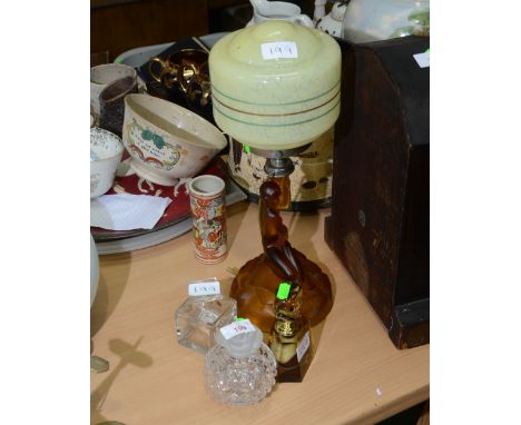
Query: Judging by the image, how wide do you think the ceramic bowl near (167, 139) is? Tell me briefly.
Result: The ceramic bowl near (167, 139) is approximately 0.13 meters in width.
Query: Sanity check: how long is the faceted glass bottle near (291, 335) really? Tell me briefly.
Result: The maximum extent of the faceted glass bottle near (291, 335) is roughly 0.11 meters.
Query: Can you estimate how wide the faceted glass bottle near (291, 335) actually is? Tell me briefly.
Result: The breadth of the faceted glass bottle near (291, 335) is about 0.04 meters.
